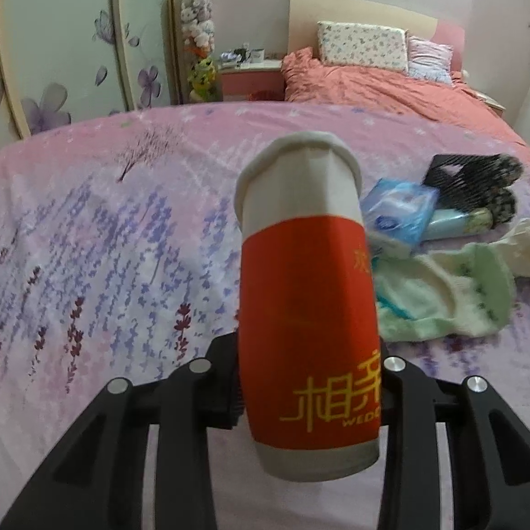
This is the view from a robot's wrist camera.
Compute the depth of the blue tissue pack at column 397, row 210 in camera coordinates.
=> Seen from the camera, the blue tissue pack at column 397, row 210 lies at a depth of 7.6 in.
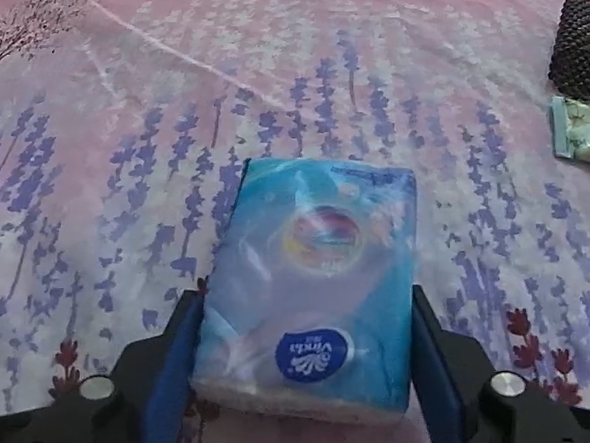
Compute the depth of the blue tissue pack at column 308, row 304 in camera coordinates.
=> Seen from the camera, the blue tissue pack at column 308, row 304 lies at a depth of 4.1 in.
